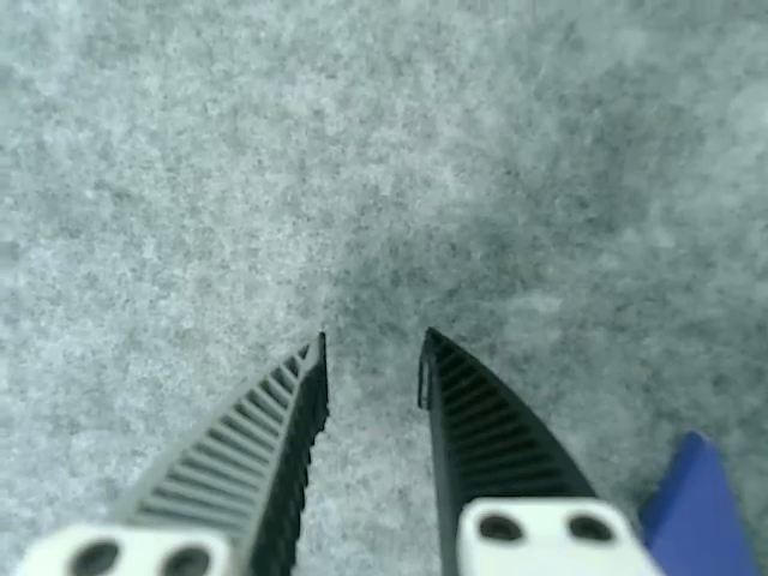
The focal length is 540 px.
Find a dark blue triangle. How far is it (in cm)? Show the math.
Position in the image: (696, 505)
Opposite edges: (641, 531), (735, 500)
Apparent span = √((735 − 641)² + (531 − 500)²) = 99 px
True span ≈ 2.1 cm
Depth = focal length × true span ÷ apparent span = 540 × 2.1 ÷ 99 = 11.5 cm
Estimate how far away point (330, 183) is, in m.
0.124
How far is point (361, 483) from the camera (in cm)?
13.4
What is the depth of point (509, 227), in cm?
12.1
